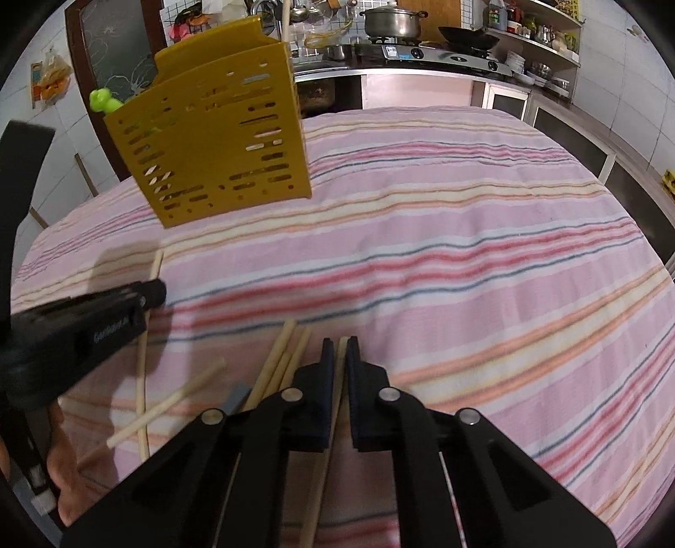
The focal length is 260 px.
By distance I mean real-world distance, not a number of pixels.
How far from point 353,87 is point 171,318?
3.153 feet

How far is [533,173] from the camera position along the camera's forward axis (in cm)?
21.1

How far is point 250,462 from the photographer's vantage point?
0.045 meters

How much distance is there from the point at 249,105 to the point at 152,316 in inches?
6.33

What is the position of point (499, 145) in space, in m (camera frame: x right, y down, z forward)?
(0.200, -0.163, 0.247)

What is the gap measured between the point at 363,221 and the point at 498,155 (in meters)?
0.201

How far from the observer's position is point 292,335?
133mm

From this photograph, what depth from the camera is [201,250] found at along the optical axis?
0.179 meters

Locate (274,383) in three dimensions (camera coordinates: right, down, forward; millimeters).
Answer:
(-31, 52, 117)

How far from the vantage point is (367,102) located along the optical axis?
80.7 cm

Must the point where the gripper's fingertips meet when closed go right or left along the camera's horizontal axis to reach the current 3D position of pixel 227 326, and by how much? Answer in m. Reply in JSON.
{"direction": "left", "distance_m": 0.065}

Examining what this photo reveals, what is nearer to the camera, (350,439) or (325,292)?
(350,439)

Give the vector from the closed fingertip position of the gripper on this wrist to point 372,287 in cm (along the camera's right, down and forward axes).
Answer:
(1.8, -3.1, 1.7)

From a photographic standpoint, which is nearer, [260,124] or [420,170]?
[260,124]

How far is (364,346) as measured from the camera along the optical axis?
127 millimetres

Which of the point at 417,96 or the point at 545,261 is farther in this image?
the point at 417,96

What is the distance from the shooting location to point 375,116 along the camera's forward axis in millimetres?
295

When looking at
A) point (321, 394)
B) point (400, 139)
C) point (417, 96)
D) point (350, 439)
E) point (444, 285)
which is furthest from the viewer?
point (417, 96)

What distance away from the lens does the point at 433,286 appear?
5.61 inches

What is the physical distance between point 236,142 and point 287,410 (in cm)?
17.8

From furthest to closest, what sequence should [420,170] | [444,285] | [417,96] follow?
[417,96] → [420,170] → [444,285]

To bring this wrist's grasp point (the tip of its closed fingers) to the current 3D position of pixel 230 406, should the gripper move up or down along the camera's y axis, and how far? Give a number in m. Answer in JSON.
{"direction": "down", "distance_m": 0.028}

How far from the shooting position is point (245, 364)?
0.125 meters

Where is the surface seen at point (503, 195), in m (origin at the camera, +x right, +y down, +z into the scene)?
(0.145, -0.071, 0.188)

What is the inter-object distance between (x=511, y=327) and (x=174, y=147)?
0.258 meters

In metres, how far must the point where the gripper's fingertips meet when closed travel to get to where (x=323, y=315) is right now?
0.021

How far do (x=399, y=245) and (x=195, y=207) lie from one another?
17.6 cm
